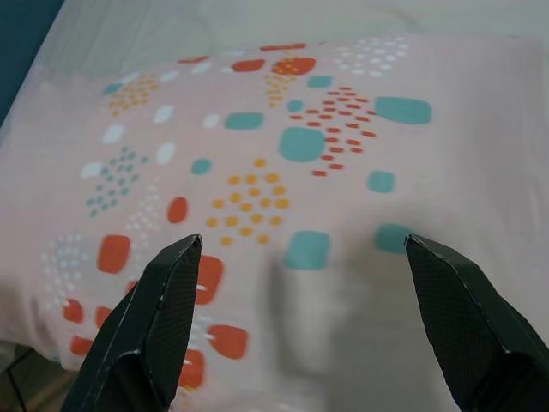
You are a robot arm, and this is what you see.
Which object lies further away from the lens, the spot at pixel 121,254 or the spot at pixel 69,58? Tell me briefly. The spot at pixel 69,58, by depth.
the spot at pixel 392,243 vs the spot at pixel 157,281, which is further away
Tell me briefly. That would be the spot at pixel 392,243.
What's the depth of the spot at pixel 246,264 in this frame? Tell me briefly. 21.0 cm from the camera.
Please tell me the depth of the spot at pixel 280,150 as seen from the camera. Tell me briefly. It's about 22.8 cm away.
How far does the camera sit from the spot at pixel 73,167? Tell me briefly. 31.0 cm from the camera.
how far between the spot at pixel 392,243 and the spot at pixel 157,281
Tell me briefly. approx 13.9 cm
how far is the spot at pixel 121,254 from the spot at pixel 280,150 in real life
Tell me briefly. They're about 13.8 cm apart.
